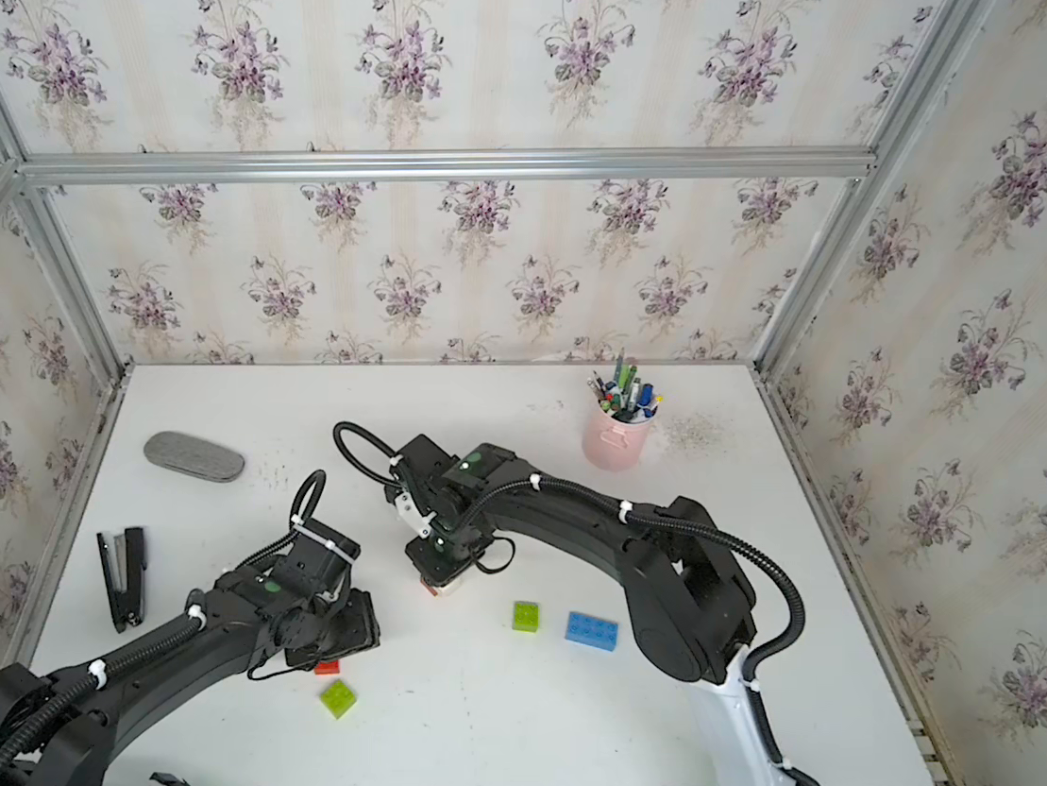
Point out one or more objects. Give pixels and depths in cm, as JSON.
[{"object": "lime green lego brick", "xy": [338, 698], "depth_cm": 84.0}, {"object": "blue lego brick", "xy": [581, 627], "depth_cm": 89.7}, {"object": "pens in cup", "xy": [625, 399], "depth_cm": 105.8}, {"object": "grey oval eraser", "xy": [190, 453], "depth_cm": 104.6}, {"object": "black stapler", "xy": [125, 553], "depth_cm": 95.5}]
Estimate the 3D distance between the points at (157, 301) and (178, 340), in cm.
8.4
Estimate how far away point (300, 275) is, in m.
1.125
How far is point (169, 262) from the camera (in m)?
1.096
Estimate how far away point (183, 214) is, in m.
1.042
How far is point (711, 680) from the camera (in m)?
0.554
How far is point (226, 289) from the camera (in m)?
1.139
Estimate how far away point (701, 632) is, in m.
0.545
